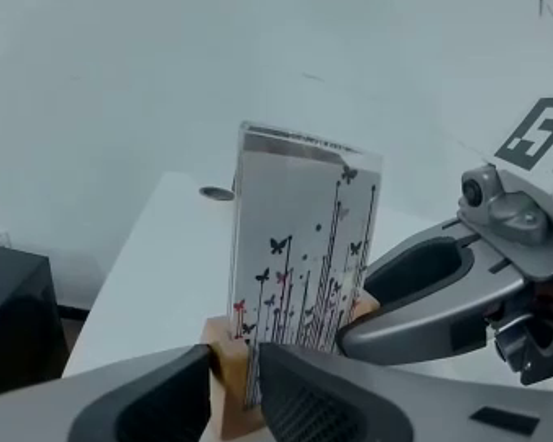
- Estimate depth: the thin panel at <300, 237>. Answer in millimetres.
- The thin panel at <300, 237> sits about 112 mm away.
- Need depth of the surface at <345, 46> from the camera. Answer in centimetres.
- The surface at <345, 46> sits about 67.1 cm away.
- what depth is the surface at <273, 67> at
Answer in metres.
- Somewhere near 0.649 m.
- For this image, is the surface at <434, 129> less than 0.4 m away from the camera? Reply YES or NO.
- NO
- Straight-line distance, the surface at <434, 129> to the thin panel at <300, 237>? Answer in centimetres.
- They're about 105.0 cm apart.
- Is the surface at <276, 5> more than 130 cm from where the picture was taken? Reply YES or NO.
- NO
